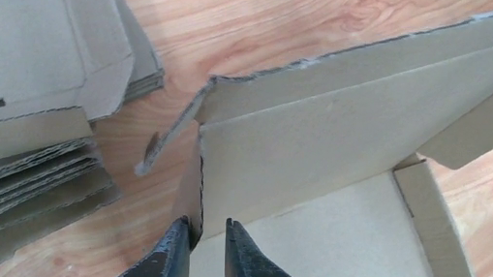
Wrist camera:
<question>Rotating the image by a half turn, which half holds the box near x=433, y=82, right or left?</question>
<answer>Left.</answer>
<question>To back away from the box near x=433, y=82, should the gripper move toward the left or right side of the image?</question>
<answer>Left.</answer>
